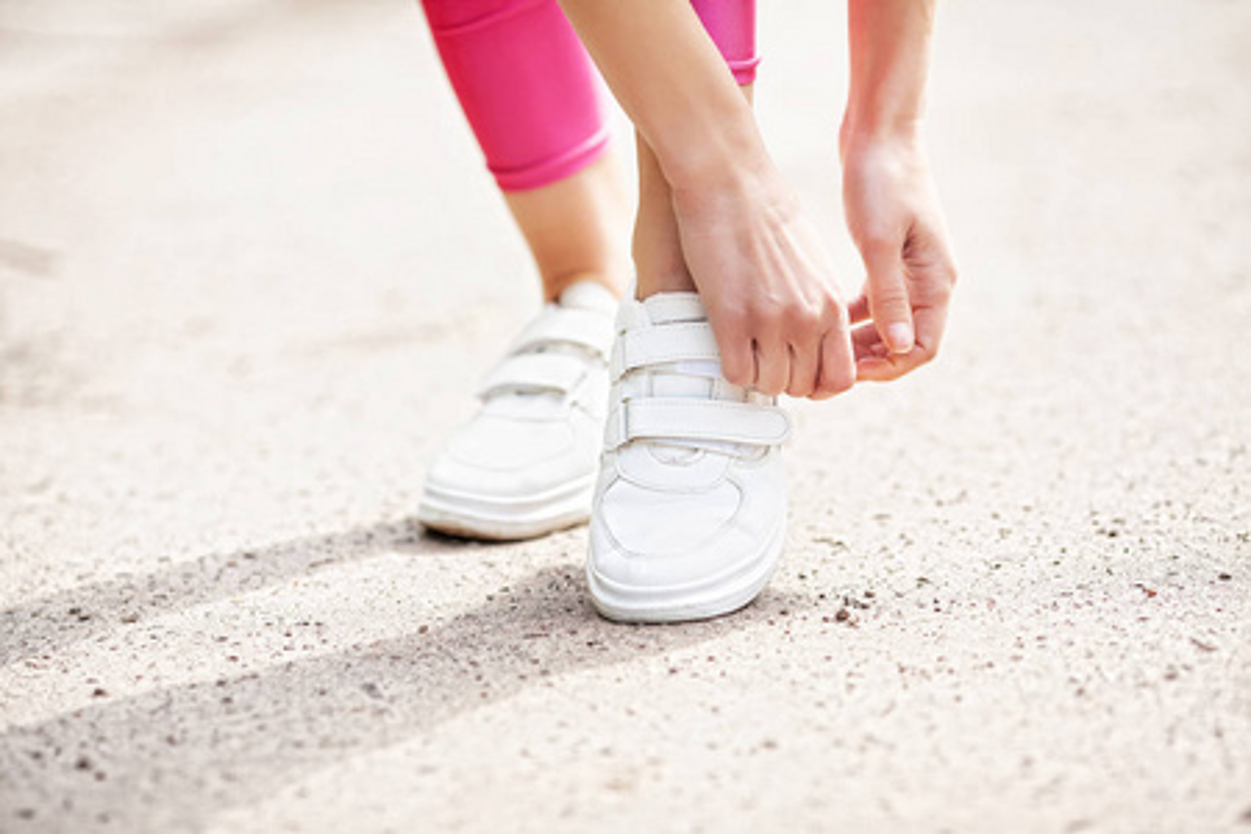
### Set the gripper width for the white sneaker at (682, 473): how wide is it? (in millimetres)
96 mm

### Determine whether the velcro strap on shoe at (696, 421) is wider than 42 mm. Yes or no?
no

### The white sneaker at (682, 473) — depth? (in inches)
42 in

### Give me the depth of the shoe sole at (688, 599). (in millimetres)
1050 mm

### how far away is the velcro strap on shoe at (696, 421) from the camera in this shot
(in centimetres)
108 cm

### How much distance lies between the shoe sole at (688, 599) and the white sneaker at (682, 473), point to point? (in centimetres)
7 cm

